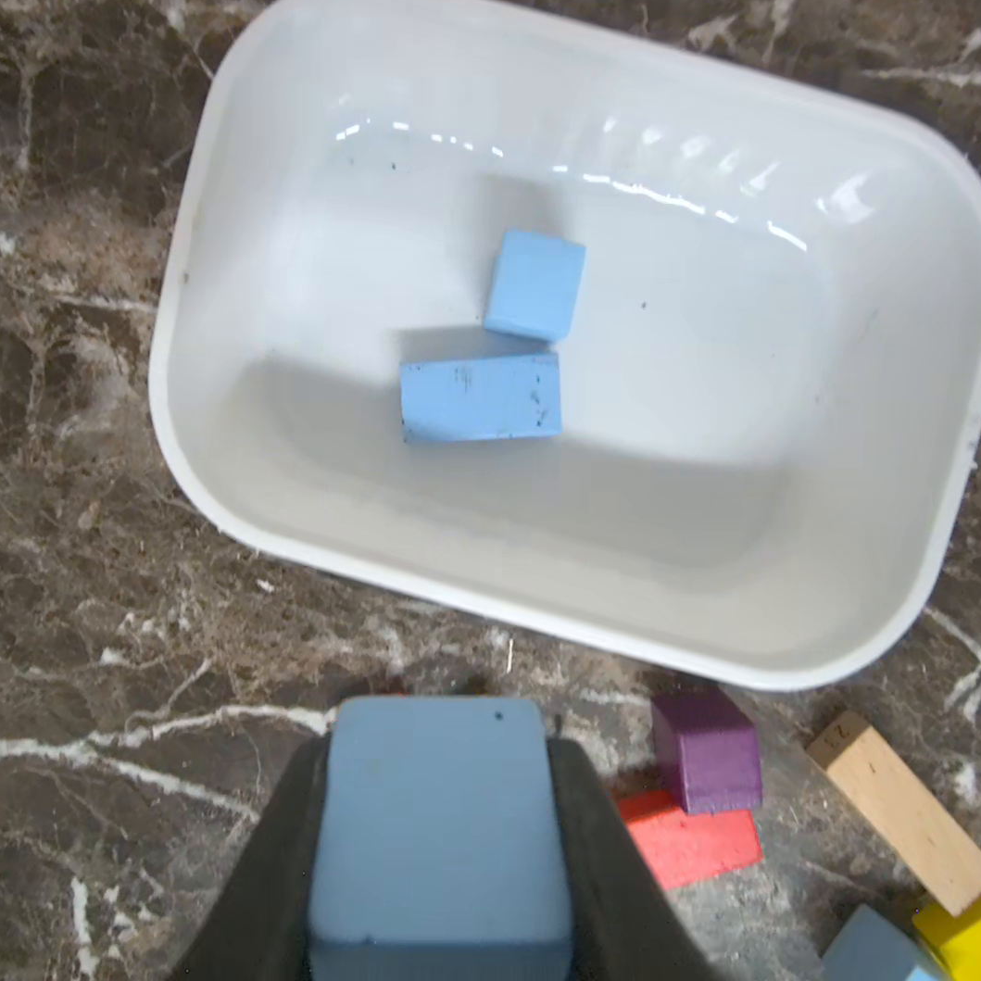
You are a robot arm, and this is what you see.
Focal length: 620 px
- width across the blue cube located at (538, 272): 3 centimetres
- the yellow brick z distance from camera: 24 centimetres
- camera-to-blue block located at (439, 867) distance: 7 centimetres
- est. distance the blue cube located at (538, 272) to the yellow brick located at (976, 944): 29 centimetres
